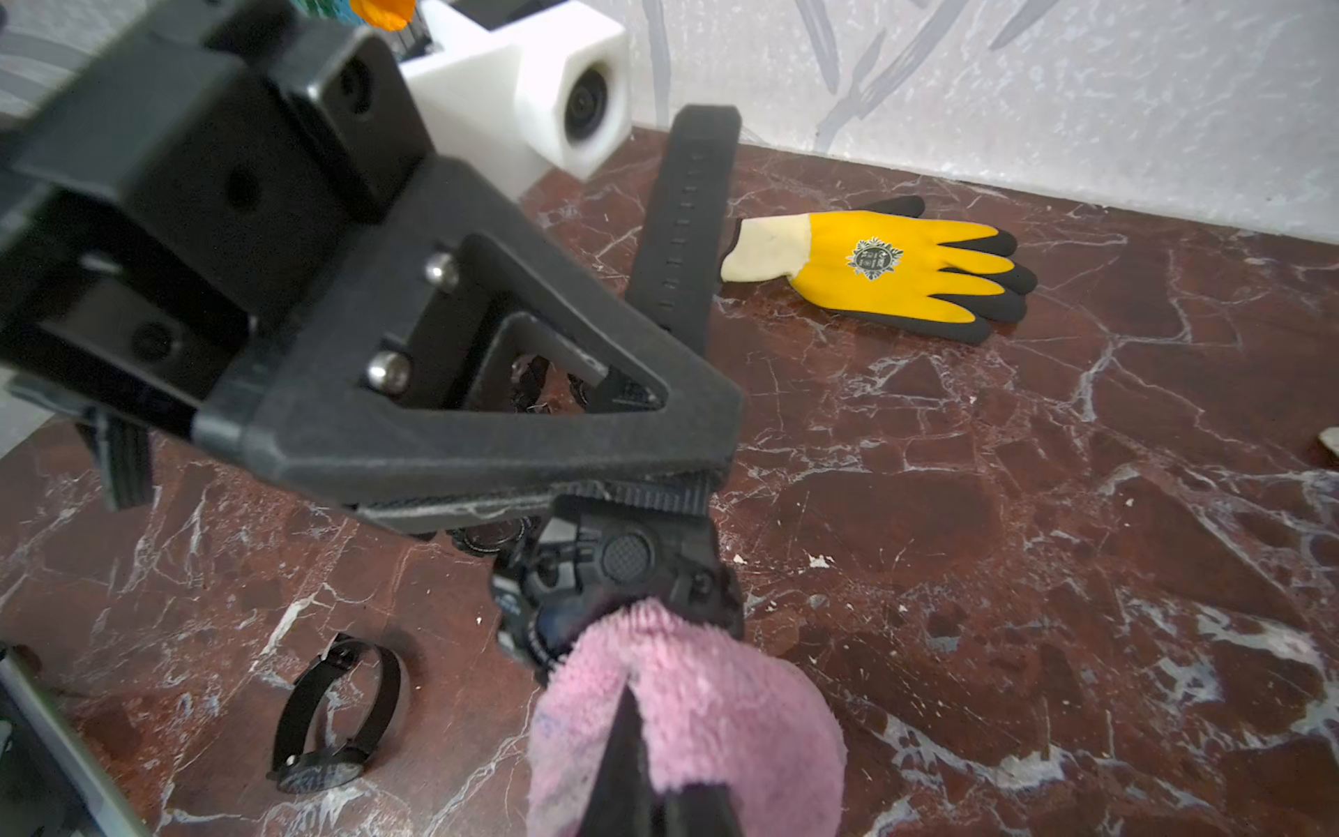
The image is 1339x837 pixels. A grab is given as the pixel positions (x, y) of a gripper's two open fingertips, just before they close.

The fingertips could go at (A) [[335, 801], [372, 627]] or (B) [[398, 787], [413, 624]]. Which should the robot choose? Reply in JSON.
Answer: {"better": "A", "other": "slips"}

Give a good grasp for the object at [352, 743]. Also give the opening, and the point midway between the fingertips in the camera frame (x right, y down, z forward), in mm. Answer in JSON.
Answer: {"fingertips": [[309, 806], [364, 624]], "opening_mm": 89, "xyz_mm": [-189, 160, 283]}

